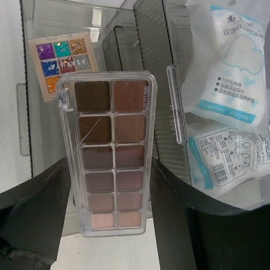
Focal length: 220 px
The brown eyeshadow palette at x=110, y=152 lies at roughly 131 mm from the camera.
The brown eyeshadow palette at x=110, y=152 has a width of 50 mm.
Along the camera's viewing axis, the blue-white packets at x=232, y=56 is 211 mm out.
